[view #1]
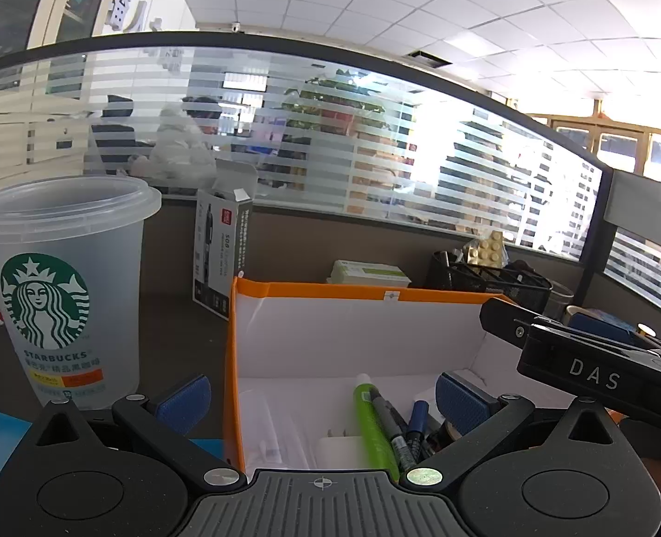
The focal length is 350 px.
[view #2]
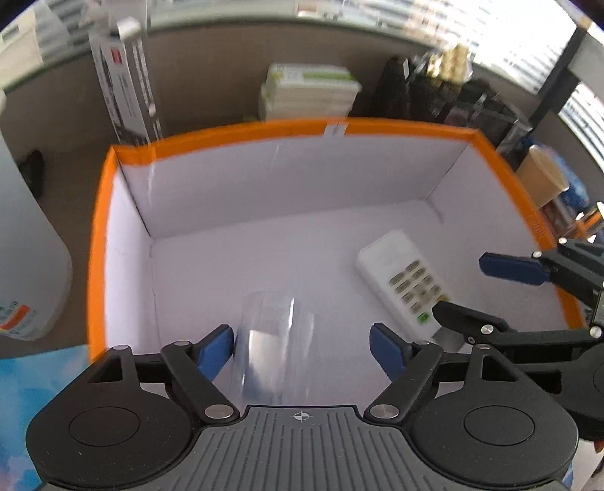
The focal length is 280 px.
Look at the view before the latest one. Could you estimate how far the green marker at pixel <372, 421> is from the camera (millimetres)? approximately 261 mm
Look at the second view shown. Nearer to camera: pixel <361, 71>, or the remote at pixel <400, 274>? the remote at pixel <400, 274>
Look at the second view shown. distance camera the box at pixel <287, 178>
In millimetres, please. approximately 196 mm
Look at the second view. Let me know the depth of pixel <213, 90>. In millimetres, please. approximately 269 mm
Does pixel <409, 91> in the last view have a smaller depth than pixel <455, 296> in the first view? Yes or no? yes
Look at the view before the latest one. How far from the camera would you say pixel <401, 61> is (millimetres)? approximately 4511 mm
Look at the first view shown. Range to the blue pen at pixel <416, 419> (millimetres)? approximately 258 mm
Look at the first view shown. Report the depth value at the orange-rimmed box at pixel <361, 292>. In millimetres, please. approximately 301 mm
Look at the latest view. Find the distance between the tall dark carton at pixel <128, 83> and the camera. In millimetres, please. approximately 172 mm
